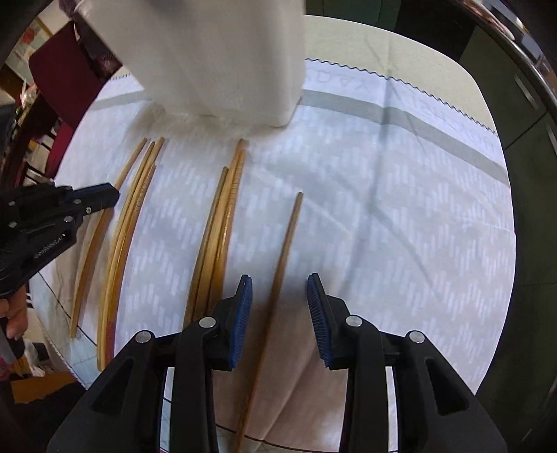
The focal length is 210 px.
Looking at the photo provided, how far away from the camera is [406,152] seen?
0.138 meters

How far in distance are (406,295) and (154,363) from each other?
0.473 ft

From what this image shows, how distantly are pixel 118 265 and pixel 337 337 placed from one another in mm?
175

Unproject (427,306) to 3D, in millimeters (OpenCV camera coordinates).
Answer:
(105, 53, 115)

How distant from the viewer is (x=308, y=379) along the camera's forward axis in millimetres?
116

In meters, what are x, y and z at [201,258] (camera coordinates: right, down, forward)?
(-0.051, 0.019, 0.139)

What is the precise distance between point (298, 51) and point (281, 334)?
18.0 cm

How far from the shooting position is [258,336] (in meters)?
0.126

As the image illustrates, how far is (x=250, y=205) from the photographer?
0.143 m

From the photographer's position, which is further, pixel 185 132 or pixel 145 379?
pixel 185 132

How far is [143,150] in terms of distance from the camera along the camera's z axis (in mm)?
168

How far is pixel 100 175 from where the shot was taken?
17.3cm

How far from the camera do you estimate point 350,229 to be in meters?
0.132

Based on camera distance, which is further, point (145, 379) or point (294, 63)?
point (294, 63)

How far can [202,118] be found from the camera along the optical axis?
6.50 inches

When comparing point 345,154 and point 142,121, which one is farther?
point 142,121

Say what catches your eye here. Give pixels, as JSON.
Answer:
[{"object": "cloth-covered tabletop", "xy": [400, 45]}]

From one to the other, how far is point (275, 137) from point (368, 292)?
12.7cm
